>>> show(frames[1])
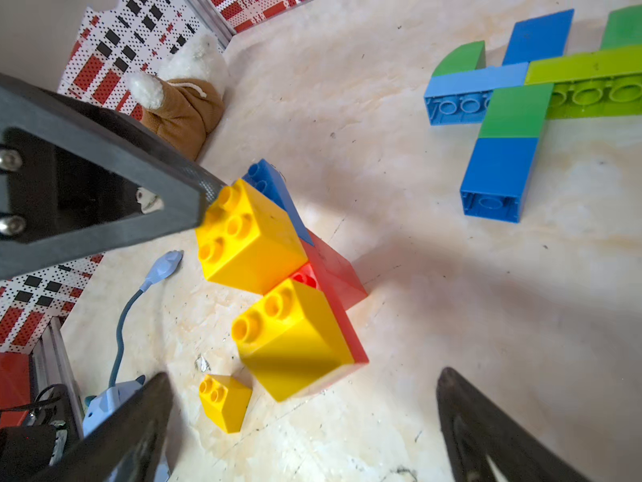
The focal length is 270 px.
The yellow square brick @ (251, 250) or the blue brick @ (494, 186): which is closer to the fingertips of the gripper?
yellow square brick
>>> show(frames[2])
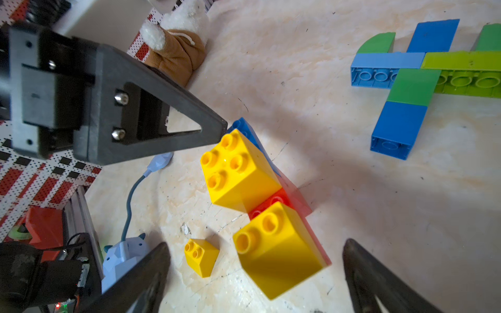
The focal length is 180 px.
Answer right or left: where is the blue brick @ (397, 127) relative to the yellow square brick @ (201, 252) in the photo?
right
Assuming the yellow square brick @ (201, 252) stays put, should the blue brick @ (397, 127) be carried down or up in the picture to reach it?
down
